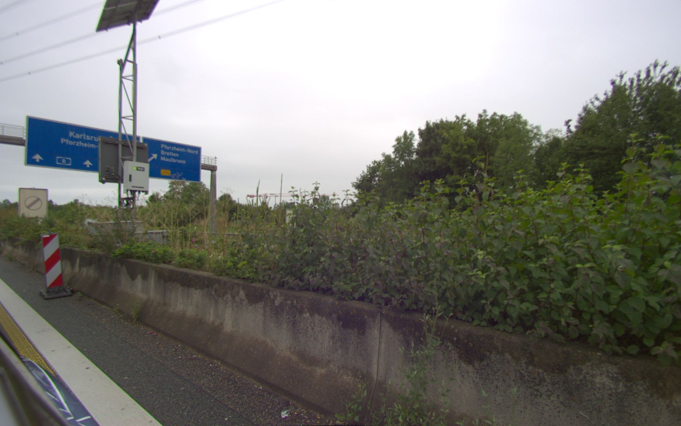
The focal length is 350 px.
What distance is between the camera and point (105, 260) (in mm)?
6451

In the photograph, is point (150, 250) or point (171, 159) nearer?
point (150, 250)

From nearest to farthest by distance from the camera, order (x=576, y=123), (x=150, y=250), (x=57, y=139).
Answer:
(x=150, y=250) → (x=576, y=123) → (x=57, y=139)

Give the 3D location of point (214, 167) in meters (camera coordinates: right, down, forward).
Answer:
(-15.29, -5.42, 44.69)

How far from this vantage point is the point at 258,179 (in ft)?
16.4

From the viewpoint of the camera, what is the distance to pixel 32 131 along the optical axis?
31.2m

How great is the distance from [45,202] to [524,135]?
31.3 m

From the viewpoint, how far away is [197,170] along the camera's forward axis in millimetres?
42556

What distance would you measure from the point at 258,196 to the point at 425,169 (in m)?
31.2

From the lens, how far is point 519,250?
227 cm

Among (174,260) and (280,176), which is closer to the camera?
(280,176)

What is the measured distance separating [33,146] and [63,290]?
32.9 metres

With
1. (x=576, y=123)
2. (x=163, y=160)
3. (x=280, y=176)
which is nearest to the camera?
(x=280, y=176)

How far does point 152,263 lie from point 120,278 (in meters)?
1.12

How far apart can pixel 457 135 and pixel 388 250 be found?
30797 millimetres

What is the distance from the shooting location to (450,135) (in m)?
32.3

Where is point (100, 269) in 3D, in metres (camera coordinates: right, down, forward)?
(-4.37, 1.05, 6.60)

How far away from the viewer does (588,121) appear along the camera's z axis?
26190 millimetres

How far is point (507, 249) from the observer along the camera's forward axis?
2.34 metres

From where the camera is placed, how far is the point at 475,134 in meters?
32.0

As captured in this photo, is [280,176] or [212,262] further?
[212,262]

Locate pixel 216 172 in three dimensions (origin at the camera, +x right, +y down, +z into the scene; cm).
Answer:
(-1509, -487, 4499)

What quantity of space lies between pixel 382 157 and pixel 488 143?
10.4 metres
